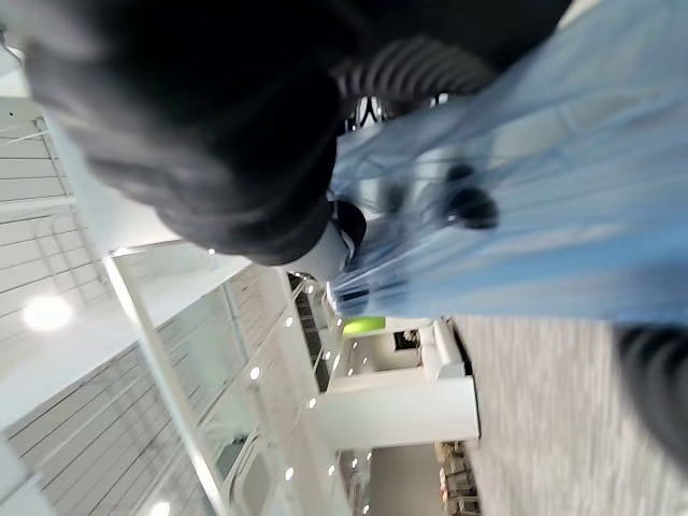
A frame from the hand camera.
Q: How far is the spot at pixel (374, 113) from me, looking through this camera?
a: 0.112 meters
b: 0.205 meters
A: a
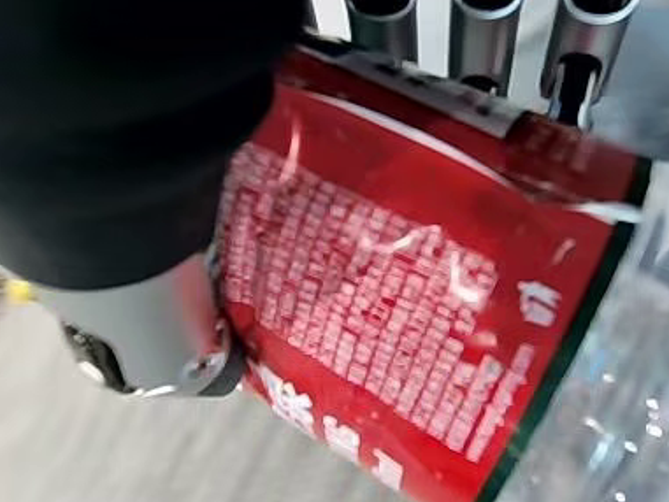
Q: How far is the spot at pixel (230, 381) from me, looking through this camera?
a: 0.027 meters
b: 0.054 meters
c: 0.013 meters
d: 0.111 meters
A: d
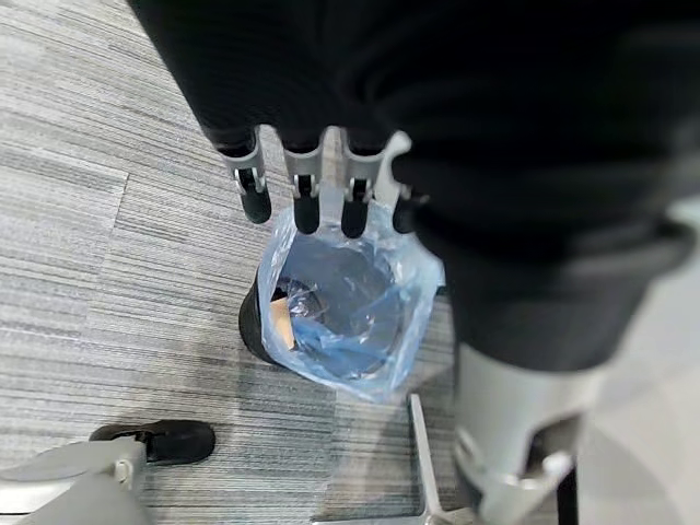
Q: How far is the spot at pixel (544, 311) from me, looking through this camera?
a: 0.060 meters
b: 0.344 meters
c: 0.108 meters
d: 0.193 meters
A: a
